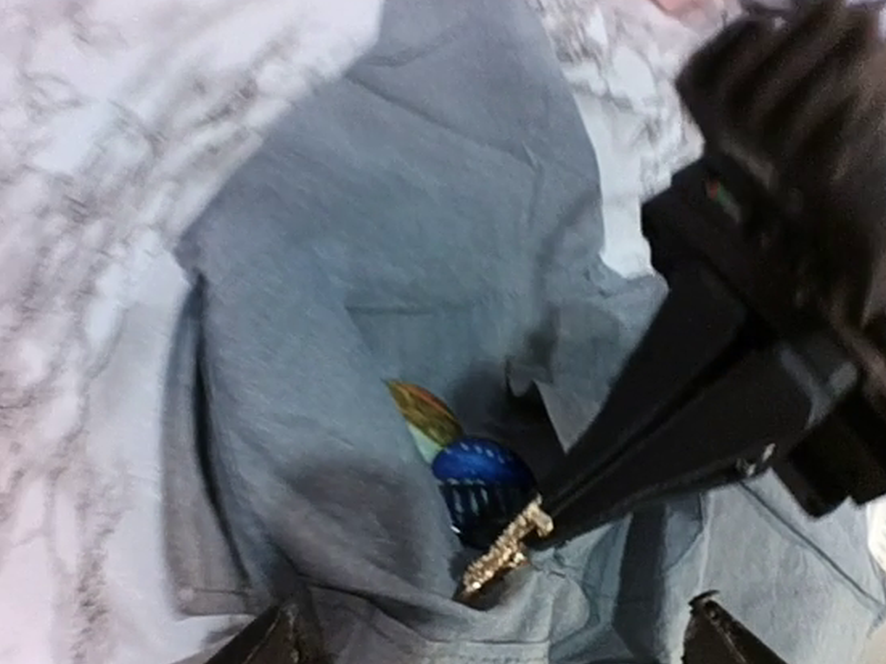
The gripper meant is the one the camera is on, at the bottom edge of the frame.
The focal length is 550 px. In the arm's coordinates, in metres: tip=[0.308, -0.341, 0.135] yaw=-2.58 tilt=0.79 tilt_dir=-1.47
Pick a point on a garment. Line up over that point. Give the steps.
Garment: pixel (407, 233)
Going straight down, the gripper lands at: (444, 608)
Offset right in the picture ≈ 0.008 m (as if seen from straight overhead; perspective puts the point's pixel left of the landing spot)
Offset up in the picture ≈ 0.134 m
Picture right, in the arm's axes = (cos(yaw), sin(yaw)) = (cos(-2.58), sin(-2.58)) = (-0.846, -0.533)
Picture up, in the arm's axes = (-sin(yaw), cos(yaw)) = (0.533, -0.846)
Move = offset right × picture right + offset up × picture up = 0.008 × (-0.846, -0.533) + 0.134 × (0.533, -0.846) = (0.065, -0.118) m
Target = tip + move = (0.308, -0.341) + (0.065, -0.118) = (0.373, -0.459) m
Length of the move = √(0.065² + (-0.118)²) = 0.135 m
Lined up already (within 0.02 m)? 0.135 ≥ 0.02, so no
